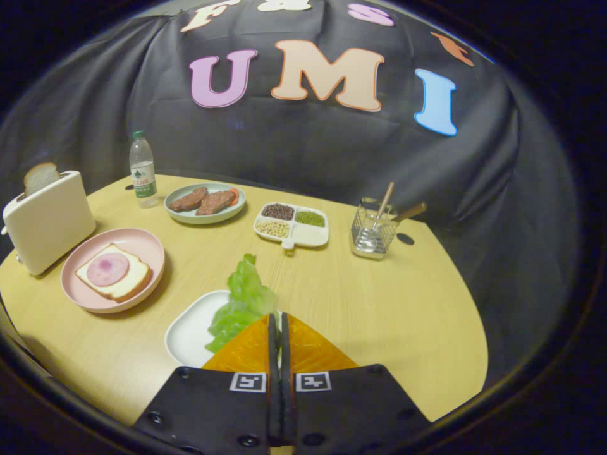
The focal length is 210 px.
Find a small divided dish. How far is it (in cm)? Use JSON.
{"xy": [305, 234], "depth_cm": 44.1}
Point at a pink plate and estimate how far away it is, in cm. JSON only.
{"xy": [131, 239], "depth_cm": 34.2}
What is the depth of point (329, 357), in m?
0.084
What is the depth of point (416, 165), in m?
0.538
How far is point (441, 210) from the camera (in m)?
0.572
